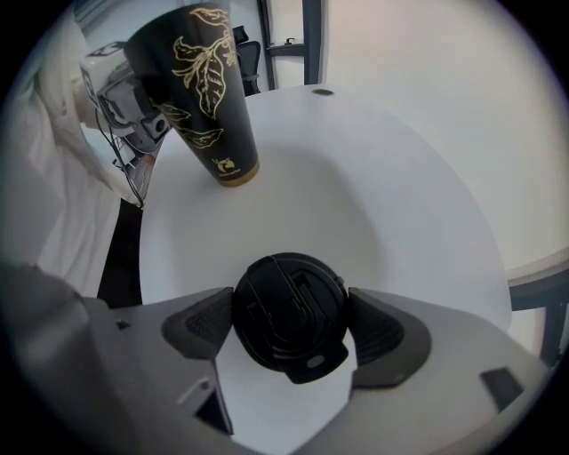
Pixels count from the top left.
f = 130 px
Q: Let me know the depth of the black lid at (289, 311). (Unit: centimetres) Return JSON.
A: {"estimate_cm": 8.4}
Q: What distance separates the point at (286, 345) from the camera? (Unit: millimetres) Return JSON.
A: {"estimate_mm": 77}
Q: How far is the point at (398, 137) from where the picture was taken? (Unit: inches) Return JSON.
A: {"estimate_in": 8.0}
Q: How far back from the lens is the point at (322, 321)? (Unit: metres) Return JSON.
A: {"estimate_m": 0.082}
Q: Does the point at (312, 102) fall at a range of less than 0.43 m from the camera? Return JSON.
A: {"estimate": true}
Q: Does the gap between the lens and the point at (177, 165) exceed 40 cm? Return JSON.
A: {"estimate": false}
